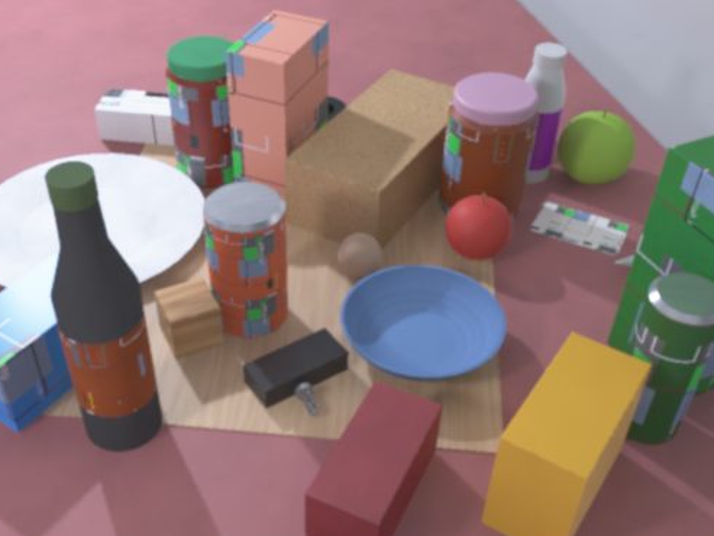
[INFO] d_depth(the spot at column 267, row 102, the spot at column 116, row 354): 23.6 cm
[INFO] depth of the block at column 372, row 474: 58.7 cm
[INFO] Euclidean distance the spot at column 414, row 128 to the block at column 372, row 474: 40.9 cm
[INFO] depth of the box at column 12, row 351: 63.7 cm
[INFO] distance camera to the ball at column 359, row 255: 79.9 cm
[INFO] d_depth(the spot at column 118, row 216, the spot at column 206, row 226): 18.2 cm
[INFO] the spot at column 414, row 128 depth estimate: 88.6 cm
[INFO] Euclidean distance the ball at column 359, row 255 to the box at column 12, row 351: 31.2 cm
